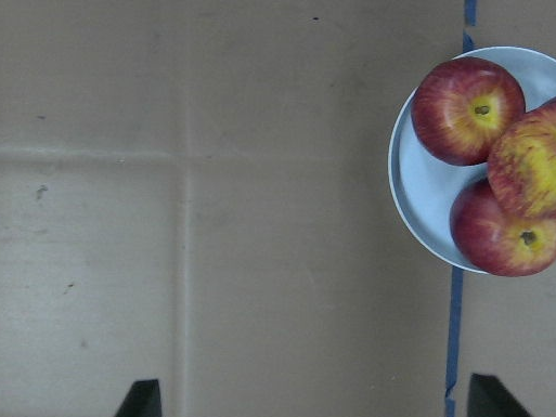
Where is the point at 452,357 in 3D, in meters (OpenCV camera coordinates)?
(0.151, 0.130, 0.437)

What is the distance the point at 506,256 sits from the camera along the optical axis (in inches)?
14.16

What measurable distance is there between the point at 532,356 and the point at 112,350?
0.364 meters

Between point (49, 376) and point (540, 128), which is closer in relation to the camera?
point (540, 128)

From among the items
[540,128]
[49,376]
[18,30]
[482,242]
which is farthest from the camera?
[49,376]

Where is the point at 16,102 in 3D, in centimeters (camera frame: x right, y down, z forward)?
(-21.2, -8.6, 40.6)

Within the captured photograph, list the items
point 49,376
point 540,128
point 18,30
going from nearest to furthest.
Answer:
point 540,128, point 18,30, point 49,376

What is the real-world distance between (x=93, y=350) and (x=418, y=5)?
394 millimetres

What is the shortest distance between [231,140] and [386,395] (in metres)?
0.258

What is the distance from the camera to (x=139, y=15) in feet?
1.321

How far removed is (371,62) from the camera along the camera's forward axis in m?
0.412

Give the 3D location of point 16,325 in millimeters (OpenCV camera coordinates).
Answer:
(-221, 99, 423)

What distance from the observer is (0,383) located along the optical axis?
1.402 ft

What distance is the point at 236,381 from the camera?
1.422 feet

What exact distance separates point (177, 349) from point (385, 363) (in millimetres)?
180

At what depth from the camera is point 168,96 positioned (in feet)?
1.344

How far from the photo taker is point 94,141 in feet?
1.349

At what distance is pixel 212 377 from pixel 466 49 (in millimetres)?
348

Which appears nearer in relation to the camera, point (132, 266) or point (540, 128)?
point (540, 128)

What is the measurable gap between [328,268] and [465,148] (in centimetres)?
14.7

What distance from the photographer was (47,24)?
1.316ft

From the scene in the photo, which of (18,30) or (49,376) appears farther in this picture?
(49,376)

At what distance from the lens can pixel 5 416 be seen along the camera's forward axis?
16.94 inches
